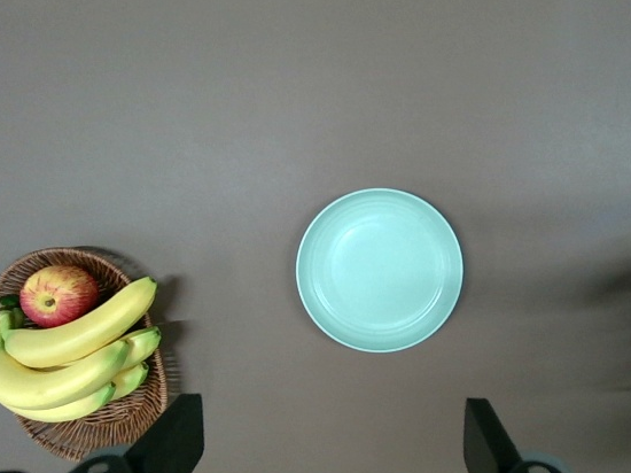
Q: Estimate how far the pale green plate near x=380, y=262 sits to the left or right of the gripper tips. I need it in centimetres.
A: 3.1 cm to the right
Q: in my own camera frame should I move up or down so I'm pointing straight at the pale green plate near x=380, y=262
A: up
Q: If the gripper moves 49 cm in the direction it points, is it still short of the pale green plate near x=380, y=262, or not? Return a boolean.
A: false
